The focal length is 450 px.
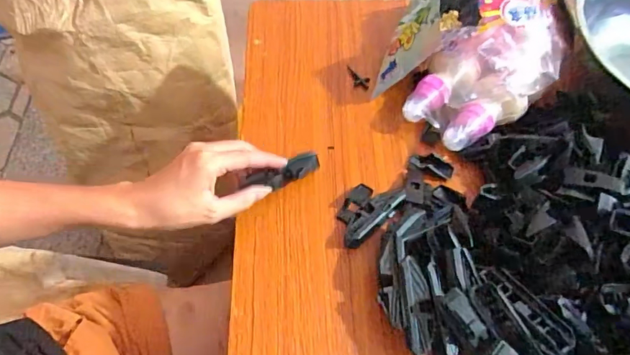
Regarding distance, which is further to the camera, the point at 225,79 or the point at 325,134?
the point at 225,79

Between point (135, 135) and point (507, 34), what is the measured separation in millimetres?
586

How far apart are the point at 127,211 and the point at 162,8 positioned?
15.24 inches

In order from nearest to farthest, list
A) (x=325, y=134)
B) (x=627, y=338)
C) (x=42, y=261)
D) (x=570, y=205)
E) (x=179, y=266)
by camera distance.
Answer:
1. (x=627, y=338)
2. (x=570, y=205)
3. (x=325, y=134)
4. (x=42, y=261)
5. (x=179, y=266)

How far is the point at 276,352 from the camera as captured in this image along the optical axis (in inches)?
13.83

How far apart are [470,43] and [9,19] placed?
2.168ft

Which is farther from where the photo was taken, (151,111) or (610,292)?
(151,111)

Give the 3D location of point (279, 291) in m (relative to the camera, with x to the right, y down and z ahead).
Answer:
(-0.030, 0.095, 0.374)

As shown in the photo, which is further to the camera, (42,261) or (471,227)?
(42,261)

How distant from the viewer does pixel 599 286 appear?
13.52 inches

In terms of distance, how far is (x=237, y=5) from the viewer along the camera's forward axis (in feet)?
5.895

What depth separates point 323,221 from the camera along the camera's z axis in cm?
40.9

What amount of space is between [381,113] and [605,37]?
255 mm

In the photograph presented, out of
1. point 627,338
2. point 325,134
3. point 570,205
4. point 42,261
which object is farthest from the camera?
point 42,261

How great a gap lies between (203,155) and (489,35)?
0.969 feet

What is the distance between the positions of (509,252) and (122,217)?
0.310 meters

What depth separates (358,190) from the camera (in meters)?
0.421

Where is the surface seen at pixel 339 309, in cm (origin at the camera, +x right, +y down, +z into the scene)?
(1.9, 10.8, 37.0)

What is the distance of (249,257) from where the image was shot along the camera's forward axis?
1.252 ft

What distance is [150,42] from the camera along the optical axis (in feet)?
2.102

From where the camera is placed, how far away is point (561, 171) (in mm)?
398

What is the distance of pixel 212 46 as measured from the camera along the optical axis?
2.260 feet

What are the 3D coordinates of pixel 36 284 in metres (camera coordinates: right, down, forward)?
(-0.411, 0.158, 0.637)
